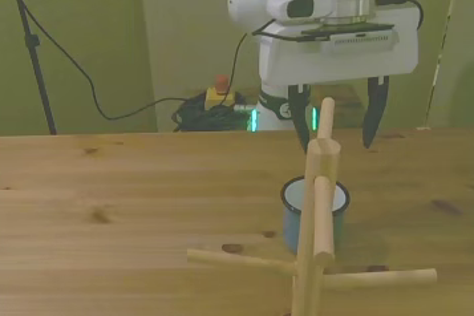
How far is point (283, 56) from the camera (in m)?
0.62
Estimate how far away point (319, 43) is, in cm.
62.4
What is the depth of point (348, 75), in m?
0.64
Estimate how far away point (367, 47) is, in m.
0.63
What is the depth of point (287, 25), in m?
0.60
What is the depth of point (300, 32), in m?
0.61
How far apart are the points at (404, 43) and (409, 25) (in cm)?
2.1
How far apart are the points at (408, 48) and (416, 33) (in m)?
0.02
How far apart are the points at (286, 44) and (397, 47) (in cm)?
13.9
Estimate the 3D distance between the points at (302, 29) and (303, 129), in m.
0.13
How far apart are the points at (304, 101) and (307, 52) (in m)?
0.06
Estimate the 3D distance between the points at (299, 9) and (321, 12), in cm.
2.6
